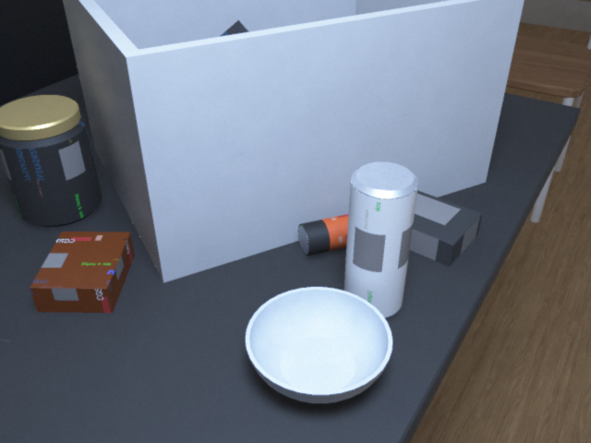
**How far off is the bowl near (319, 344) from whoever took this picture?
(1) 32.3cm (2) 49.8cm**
(2)

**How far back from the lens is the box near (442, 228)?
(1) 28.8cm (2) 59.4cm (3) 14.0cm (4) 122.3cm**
(2)

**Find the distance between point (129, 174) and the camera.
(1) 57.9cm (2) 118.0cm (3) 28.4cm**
(1)

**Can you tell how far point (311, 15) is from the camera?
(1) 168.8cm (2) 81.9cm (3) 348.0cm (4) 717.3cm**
(2)

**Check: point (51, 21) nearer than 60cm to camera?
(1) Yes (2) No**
(2)

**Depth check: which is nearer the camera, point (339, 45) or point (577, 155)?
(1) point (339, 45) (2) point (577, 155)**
(1)

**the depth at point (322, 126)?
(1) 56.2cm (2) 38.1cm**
(1)

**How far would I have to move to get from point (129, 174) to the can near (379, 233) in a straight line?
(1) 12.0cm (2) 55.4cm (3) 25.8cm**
(3)

